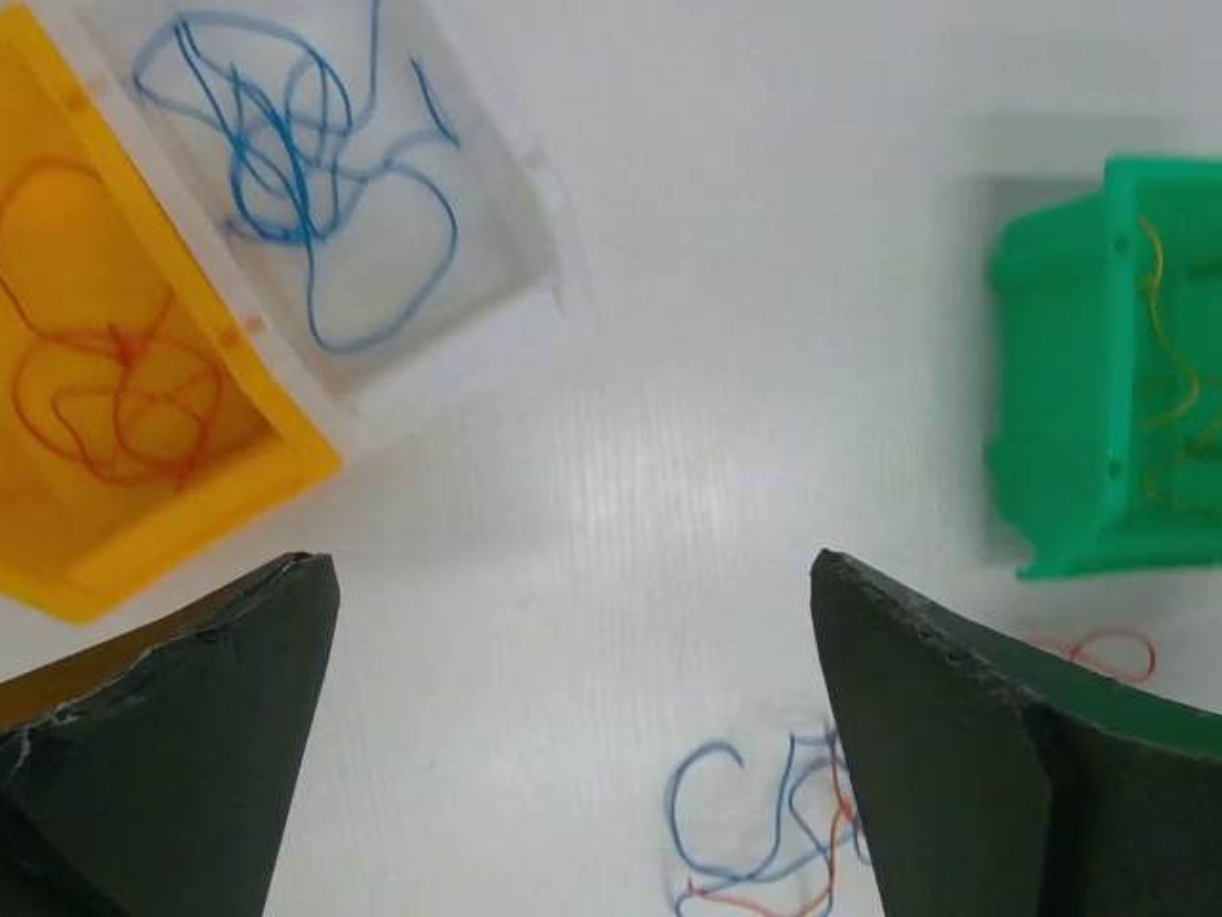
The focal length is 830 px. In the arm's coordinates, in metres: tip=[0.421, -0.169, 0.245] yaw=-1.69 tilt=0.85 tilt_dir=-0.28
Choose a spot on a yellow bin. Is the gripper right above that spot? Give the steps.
Yellow bin: at (2, 323)
Spot straight below the gripper: (488, 486)
Offset right in the picture ≈ -0.196 m
Offset up in the picture ≈ 0.067 m
Picture right, in the arm's axes = (cos(yaw), sin(yaw)) = (cos(-1.69), sin(-1.69)) = (-0.119, -0.993)
Picture up, in the arm's axes = (-sin(yaw), cos(yaw)) = (0.993, -0.119)
Move = offset right * picture right + offset up * picture up = -0.196 * (-0.119, -0.993) + 0.067 * (0.993, -0.119) = (0.090, 0.187) m
New position = tip + move = (0.421, -0.169) + (0.090, 0.187) = (0.511, 0.018) m
Distance to move = sqrt(0.090^2 + 0.187^2) = 0.208 m
Lined up (within 0.02 m)? 0.208 >= 0.02, so no
